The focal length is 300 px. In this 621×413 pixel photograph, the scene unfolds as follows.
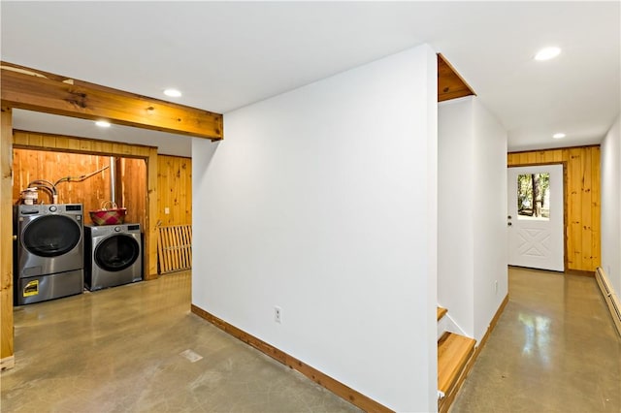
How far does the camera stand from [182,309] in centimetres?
376

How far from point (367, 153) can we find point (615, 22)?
4.49 ft

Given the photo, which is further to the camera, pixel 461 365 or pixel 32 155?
pixel 32 155

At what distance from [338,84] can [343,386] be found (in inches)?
82.9

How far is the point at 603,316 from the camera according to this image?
344 cm

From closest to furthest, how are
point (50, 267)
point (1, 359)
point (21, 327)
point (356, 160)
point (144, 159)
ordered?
point (356, 160)
point (1, 359)
point (21, 327)
point (50, 267)
point (144, 159)

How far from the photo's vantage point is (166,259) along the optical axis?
5.66 m

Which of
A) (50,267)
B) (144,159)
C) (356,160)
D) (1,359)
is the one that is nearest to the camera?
(356,160)

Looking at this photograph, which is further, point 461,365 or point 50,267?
point 50,267

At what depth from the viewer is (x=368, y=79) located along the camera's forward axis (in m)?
1.95

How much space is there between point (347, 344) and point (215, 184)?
2140 mm

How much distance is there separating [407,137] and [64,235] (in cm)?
488

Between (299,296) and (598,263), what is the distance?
224 inches

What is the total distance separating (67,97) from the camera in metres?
2.19

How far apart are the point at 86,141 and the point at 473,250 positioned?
5.11m

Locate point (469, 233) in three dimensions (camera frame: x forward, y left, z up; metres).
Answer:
(2.56, -1.34, -0.23)

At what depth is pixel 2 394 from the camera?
7.03 ft

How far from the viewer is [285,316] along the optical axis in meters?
2.54

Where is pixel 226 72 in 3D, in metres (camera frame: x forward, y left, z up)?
(2.11, 0.59, 0.94)

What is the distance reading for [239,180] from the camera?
3006mm

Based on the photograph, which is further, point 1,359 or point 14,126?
point 14,126

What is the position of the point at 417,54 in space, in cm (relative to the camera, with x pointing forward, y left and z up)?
(172, -61, 87)

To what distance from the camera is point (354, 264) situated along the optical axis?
6.72 ft
